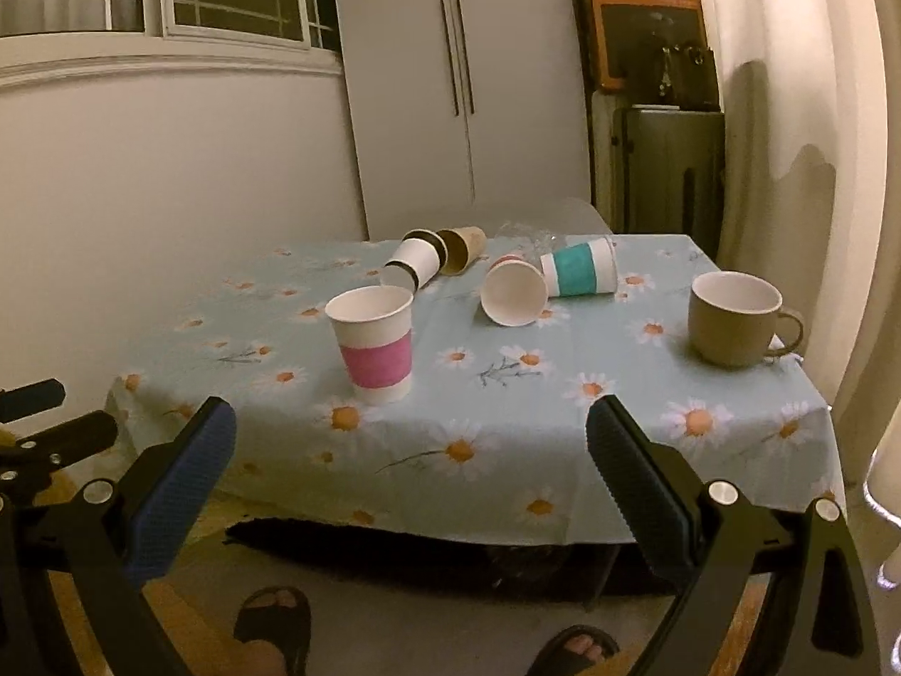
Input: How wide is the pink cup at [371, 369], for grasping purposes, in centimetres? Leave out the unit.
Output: 6.2
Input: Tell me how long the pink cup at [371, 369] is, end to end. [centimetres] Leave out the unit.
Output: 10.6
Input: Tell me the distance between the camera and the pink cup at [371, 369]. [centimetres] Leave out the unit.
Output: 36.7
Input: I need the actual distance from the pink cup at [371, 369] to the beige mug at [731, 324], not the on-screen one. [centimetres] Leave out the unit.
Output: 32.7
